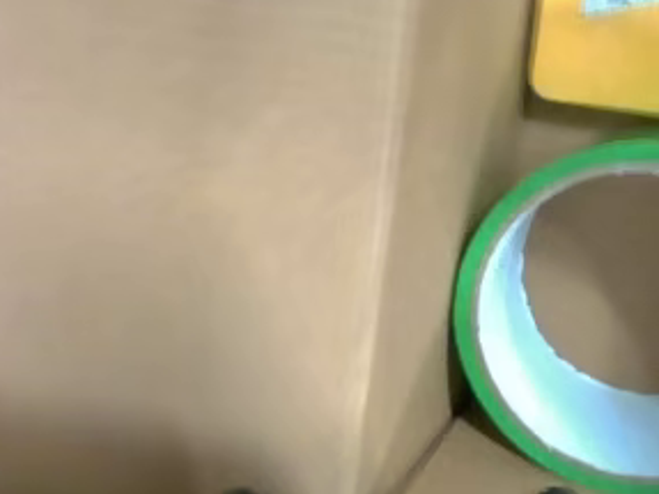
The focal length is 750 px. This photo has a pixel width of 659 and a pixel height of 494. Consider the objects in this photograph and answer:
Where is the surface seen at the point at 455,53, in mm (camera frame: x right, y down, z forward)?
(28, -42, 161)

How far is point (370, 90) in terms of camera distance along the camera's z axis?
0.474 feet

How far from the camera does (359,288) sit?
0.156m

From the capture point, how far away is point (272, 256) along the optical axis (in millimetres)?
157

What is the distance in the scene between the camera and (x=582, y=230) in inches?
8.83

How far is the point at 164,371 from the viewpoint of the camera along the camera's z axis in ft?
0.558

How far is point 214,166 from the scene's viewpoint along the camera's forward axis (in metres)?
0.155

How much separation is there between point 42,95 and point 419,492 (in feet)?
0.405

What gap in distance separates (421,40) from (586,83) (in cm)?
8.0

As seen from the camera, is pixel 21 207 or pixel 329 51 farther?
pixel 21 207

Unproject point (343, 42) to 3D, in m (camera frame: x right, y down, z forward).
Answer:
(0.003, -0.039, 0.142)

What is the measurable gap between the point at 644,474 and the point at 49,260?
0.152 meters

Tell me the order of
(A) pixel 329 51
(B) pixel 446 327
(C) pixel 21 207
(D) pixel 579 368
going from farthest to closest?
(D) pixel 579 368 → (B) pixel 446 327 → (C) pixel 21 207 → (A) pixel 329 51

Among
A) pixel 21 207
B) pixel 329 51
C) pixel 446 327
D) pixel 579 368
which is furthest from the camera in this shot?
pixel 579 368

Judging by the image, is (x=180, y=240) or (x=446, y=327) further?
(x=446, y=327)

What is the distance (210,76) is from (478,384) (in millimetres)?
105

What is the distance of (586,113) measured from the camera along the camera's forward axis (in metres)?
0.212

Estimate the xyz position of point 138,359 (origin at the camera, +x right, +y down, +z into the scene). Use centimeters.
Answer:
(-4.2, 2.5, 17.0)

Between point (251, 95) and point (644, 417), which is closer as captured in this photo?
point (251, 95)

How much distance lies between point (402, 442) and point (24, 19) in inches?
4.93

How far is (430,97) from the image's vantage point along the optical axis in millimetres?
152

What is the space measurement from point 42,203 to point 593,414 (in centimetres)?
15.3

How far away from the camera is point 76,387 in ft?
0.577
